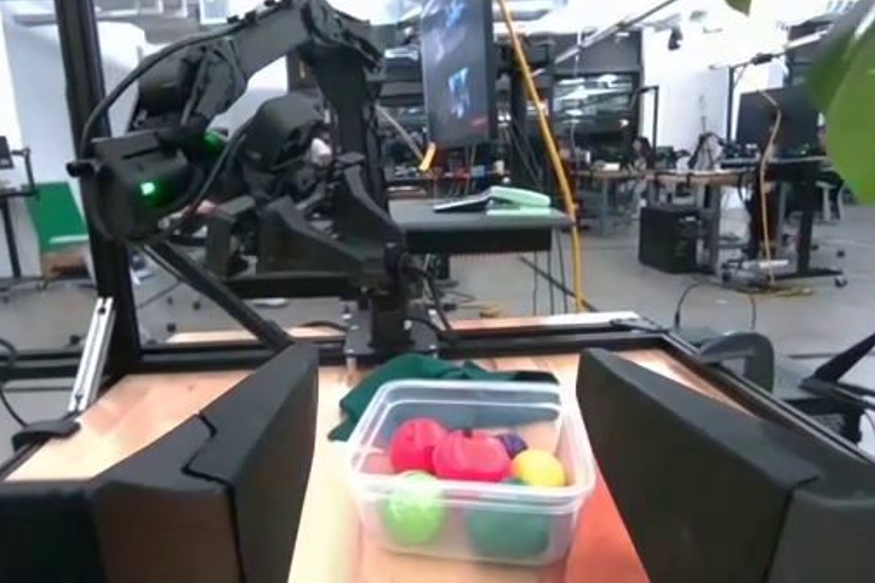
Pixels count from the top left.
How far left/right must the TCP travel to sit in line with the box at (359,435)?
Left 1.4 in
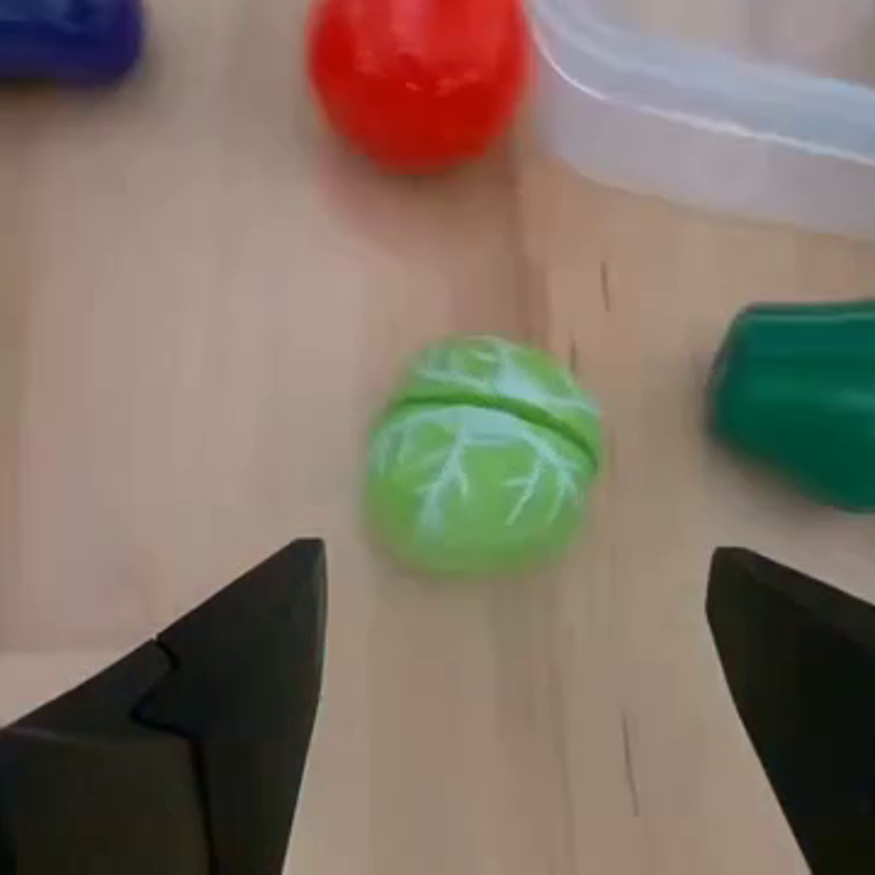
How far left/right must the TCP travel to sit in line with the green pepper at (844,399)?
Right 3.0 in
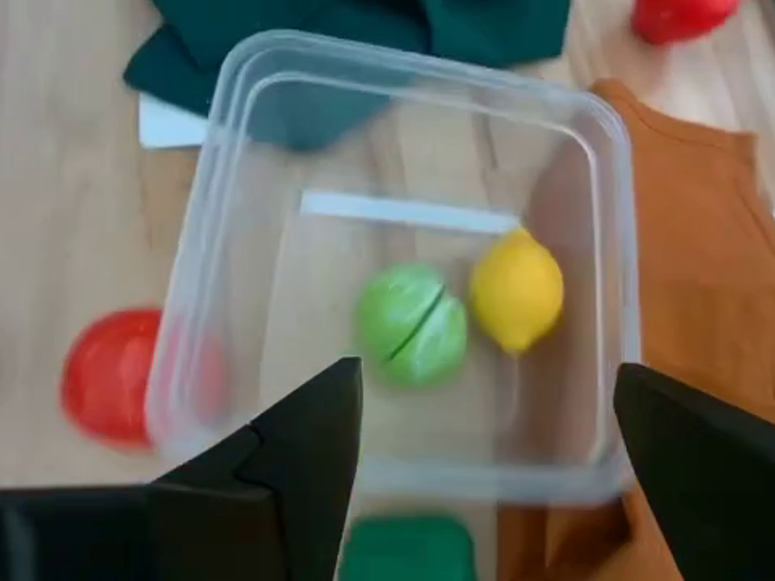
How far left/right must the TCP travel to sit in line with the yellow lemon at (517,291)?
Right 0.9 in
